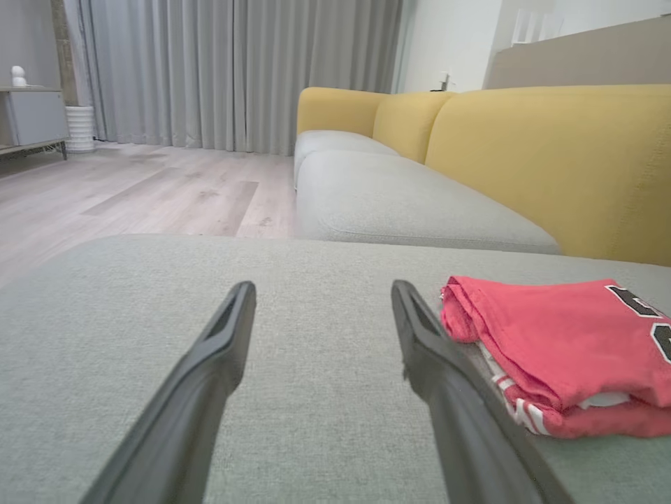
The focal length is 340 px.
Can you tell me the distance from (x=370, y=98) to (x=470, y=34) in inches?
34.84

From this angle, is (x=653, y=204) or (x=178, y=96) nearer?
(x=653, y=204)

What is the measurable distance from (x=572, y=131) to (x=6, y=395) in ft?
3.463

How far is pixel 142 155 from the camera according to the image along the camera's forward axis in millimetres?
2891

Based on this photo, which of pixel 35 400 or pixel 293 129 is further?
pixel 293 129

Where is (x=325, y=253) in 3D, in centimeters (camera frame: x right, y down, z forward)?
(-1.4, 0.2, 44.4)

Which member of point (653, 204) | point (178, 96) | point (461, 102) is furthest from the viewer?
point (178, 96)

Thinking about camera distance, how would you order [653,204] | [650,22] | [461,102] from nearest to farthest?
[653,204], [650,22], [461,102]

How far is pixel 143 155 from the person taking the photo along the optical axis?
2.891 meters

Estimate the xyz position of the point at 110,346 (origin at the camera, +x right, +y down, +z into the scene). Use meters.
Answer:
(-0.172, 0.072, 0.247)

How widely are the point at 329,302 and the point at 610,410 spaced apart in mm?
220

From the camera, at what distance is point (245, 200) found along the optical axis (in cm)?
193.8

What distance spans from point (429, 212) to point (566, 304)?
0.482 m

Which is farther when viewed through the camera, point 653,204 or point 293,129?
point 293,129

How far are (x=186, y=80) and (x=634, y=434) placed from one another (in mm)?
3860

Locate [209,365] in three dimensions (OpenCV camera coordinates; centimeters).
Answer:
(-2.6, 2.3, 6.7)

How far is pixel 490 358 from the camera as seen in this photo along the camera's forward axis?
0.874ft

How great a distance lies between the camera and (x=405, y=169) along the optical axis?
4.007 feet

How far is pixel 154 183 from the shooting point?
2067 millimetres

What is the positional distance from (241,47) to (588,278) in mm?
3577

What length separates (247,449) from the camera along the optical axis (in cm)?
18.8

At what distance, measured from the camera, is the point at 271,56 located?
3255mm

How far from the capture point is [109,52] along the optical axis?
306.4cm
